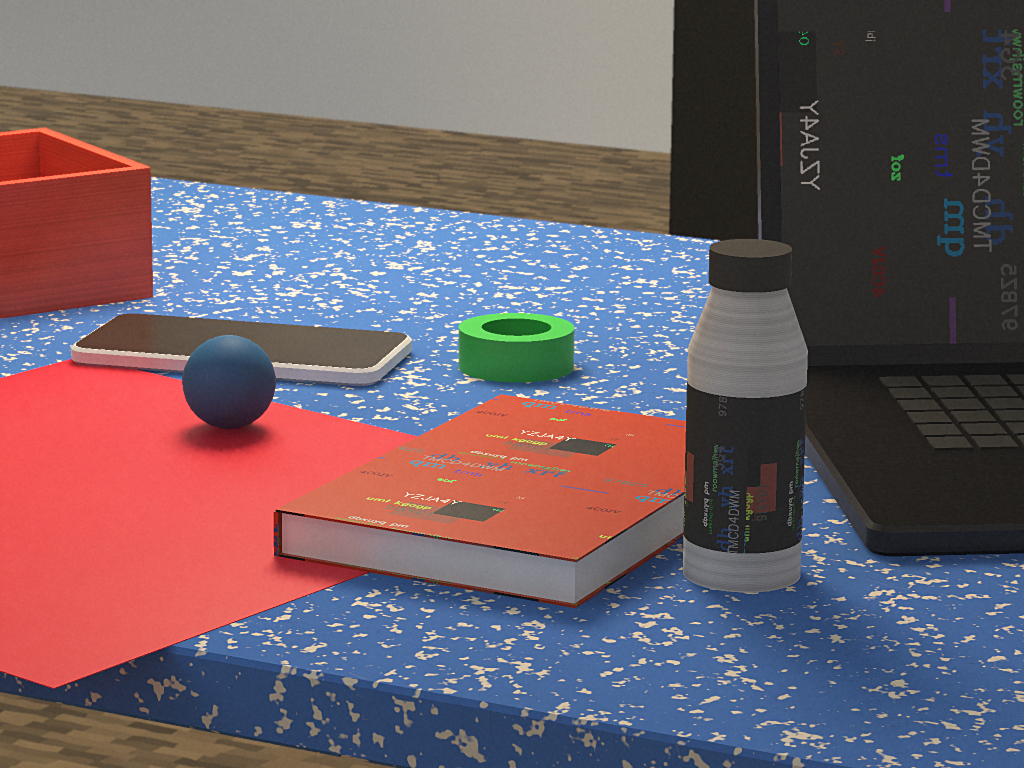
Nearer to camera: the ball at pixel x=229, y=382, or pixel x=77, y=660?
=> pixel x=77, y=660
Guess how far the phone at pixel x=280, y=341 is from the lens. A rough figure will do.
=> about 1.5 meters
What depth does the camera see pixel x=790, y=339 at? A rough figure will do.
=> about 1.2 meters
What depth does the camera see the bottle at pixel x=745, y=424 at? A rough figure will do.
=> about 1.2 meters
